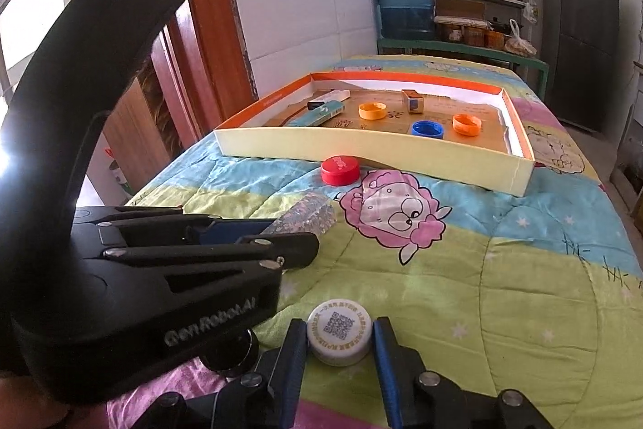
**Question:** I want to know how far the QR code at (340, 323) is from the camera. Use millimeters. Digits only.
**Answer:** 121

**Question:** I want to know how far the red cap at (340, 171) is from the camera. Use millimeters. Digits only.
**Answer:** 203

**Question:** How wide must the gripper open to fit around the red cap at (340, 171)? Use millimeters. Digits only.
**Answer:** 29

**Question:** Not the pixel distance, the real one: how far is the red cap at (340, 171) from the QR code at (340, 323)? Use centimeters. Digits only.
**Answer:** 12.3

